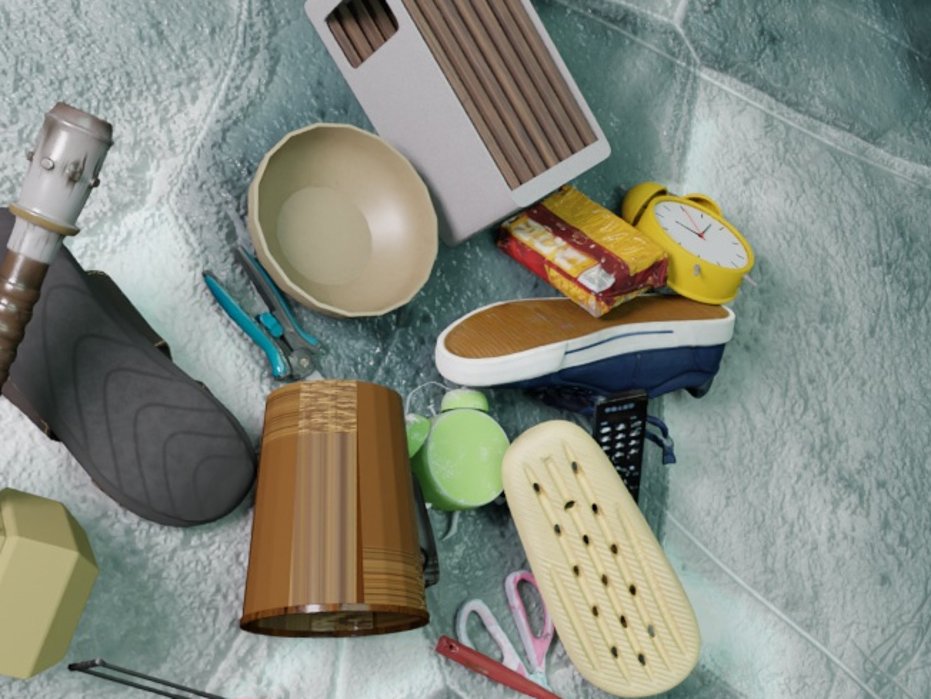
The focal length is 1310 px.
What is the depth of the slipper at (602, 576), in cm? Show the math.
Edges: (530, 426), (663, 693)
Real span parallel to the image plane ≈ 24.9 cm
Span in the image = sqrt((663 - 530)^2 + (693 - 426)^2) = 298 px
Distance from the camera = focal length * real span / span in the image = 1310 * 24.9 / 298 = 109.5 cm
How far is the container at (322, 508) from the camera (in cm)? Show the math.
Edges: (334, 380), (334, 637)
Real span parallel to the image plane ≈ 18.7 cm
Span in the image = 637 - 380 = 257 px
Distance from the camera = focal length * real span / span in the image = 1310 * 18.7 / 257 = 95.3 cm
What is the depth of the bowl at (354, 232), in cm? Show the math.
Edges: (342, 123), (342, 317)
Real span parallel to the image plane ≈ 15.1 cm
Span in the image = 317 - 123 = 194 px
Distance from the camera = focal length * real span / span in the image = 1310 * 15.1 / 194 = 102.0 cm
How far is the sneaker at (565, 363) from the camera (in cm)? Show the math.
Edges: (433, 355), (726, 347)
Real span parallel to the image plane ≈ 25.2 cm
Span in the image = sqrt((726 - 433)^2 + (355 - 347)^2) = 293 px
Distance from the camera = focal length * real span / span in the image = 1310 * 25.2 / 293 = 112.7 cm
